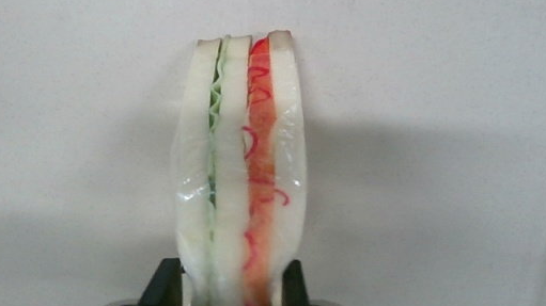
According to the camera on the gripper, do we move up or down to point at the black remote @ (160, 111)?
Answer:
can't see any black remote
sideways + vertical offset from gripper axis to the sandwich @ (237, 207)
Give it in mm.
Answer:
right by 3 millimetres / up by 34 millimetres
